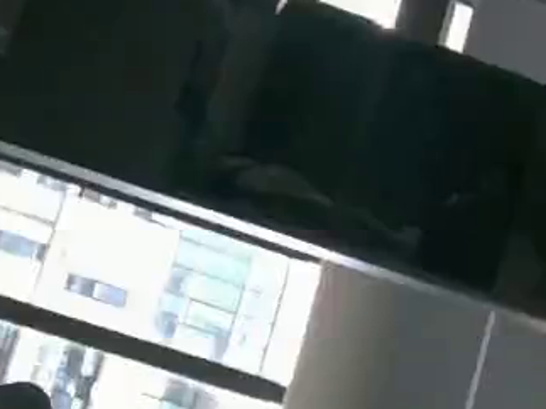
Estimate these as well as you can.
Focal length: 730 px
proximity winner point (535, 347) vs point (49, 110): point (49, 110)
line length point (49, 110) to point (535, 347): 259 centimeters
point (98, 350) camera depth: 292 centimeters
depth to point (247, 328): 308 centimeters
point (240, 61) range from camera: 47 centimeters
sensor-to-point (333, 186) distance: 49 centimeters
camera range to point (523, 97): 53 centimeters
